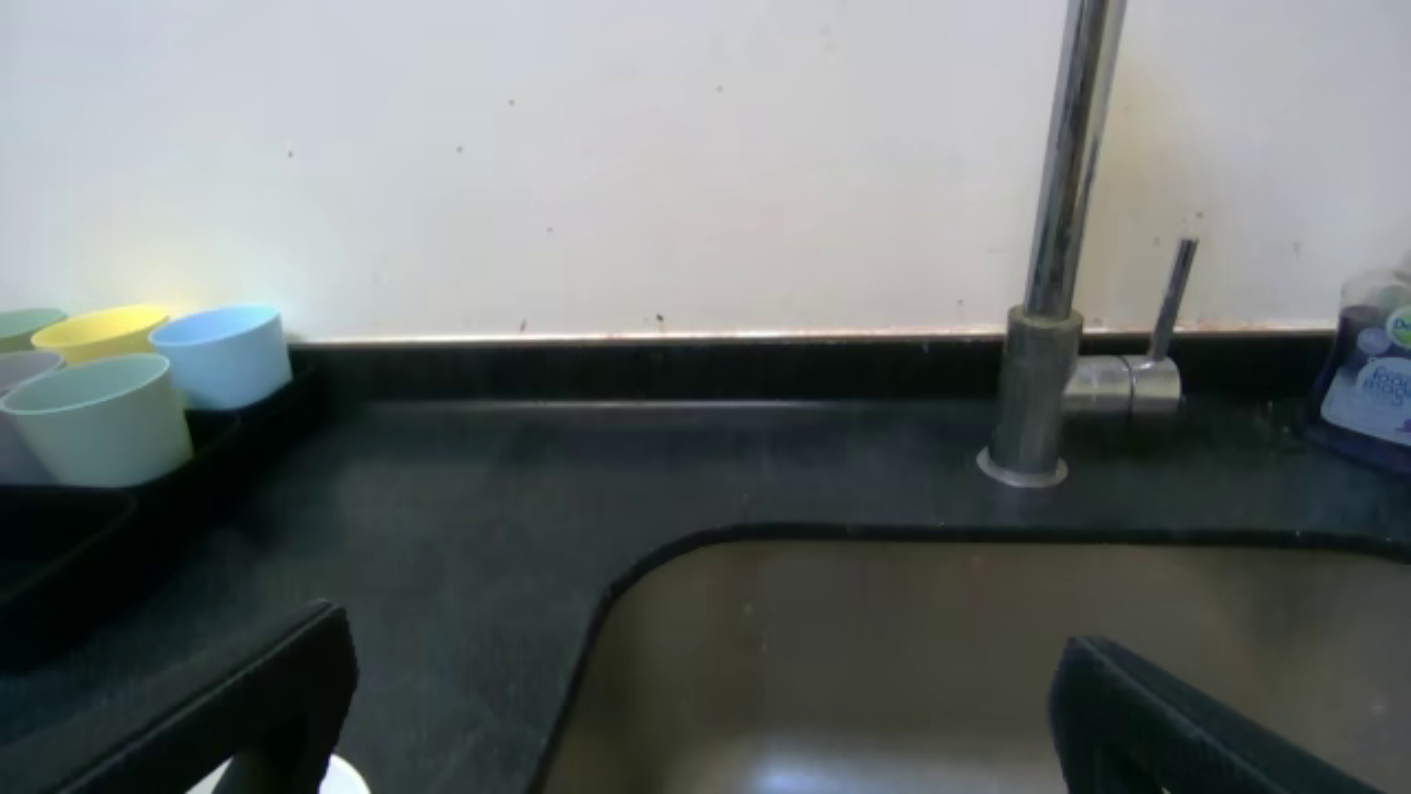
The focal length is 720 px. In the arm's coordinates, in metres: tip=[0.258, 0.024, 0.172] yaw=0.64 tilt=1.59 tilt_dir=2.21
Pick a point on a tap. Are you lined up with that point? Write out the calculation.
Tap: pixel (1059, 263)
Where the gripper would land if lowered straight down: below the image
Gap right in the image ≈ 0.169 m
Gap up in the image ≈ 0.282 m
Image right, in the arm's axes = (cos(yaw), sin(yaw)) = (cos(0.64), sin(0.64)) = (0.802, 0.597)
Image up, in the arm's axes = (-sin(yaw), cos(yaw)) = (-0.597, 0.802)
Move = gap right * image right + gap up * image up = 0.169 * (0.802, 0.597) + 0.282 * (-0.597, 0.802) = (-0.033, 0.327) m
New position = tip + move = (0.258, 0.024) + (-0.033, 0.327) = (0.225, 0.351) m
Distance to move = sqrt((-0.033)^2 + 0.327^2) = 0.329 m
Lined up (within 0.02 m)? 0.329 >= 0.02, so no
